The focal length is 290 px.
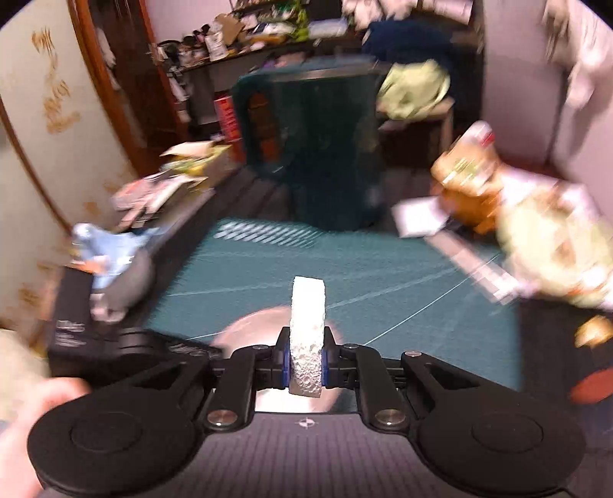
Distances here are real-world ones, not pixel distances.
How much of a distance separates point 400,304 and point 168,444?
0.292m

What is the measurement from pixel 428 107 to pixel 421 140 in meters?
0.391

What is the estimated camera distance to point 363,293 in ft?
1.059

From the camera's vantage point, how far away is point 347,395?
9.65 inches

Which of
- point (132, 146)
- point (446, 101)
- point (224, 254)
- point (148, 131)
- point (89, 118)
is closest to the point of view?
point (224, 254)

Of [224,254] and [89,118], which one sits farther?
[89,118]

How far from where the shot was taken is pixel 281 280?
1.169ft

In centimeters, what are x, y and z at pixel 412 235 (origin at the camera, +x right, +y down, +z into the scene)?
(14.4, -4.5, 37.3)

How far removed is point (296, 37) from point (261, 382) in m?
1.905

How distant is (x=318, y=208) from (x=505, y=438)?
1.174 ft

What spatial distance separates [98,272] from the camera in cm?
30.4

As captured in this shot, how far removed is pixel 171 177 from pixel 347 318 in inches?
17.15

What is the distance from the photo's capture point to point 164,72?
1.538m

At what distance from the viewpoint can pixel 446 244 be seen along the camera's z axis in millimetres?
345

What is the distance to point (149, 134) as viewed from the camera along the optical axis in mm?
2211

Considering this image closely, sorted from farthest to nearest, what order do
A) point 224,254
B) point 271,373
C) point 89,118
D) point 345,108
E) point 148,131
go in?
point 148,131 > point 89,118 > point 224,254 > point 345,108 > point 271,373

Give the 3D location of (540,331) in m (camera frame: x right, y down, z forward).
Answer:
(0.265, 0.073, 0.239)

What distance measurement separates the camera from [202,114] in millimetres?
2076

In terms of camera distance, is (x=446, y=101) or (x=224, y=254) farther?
(x=446, y=101)

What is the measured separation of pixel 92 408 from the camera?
0.046 meters

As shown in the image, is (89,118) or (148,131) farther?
(148,131)

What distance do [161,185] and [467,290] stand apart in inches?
20.68

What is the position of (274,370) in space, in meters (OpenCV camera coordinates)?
(-0.011, 0.033, 0.089)
